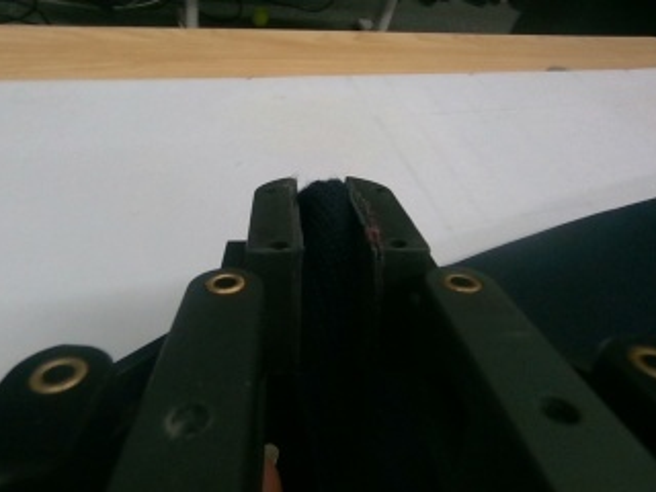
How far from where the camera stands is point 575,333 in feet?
0.71

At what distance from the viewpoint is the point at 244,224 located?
227 millimetres

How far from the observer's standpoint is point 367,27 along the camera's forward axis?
1756 millimetres

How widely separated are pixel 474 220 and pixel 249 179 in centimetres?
13.8

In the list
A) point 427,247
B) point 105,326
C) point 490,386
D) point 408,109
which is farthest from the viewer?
point 408,109

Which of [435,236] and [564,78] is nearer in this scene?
[435,236]

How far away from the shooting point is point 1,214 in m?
0.19

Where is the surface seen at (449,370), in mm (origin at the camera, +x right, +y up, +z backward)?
(18, -19, -68)

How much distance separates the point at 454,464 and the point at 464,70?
1.396 ft

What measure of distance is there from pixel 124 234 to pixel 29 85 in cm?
12.8

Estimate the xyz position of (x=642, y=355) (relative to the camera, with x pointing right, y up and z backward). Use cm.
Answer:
(4.4, -1.6, -6.6)

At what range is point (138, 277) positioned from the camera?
193 millimetres

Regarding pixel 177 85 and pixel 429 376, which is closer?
pixel 429 376

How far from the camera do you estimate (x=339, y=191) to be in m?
0.11

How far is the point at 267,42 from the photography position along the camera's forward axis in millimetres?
377

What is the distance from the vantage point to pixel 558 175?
1.084ft

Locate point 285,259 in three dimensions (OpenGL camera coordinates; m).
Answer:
(-0.008, -0.003, -0.083)

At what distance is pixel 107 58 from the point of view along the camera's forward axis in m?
0.31

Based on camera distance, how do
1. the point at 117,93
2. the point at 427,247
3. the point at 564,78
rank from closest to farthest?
the point at 427,247
the point at 117,93
the point at 564,78

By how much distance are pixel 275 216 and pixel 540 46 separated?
1.735 ft

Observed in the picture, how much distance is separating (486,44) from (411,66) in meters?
0.13

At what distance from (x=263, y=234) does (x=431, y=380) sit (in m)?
0.04

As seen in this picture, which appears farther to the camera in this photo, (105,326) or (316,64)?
(316,64)
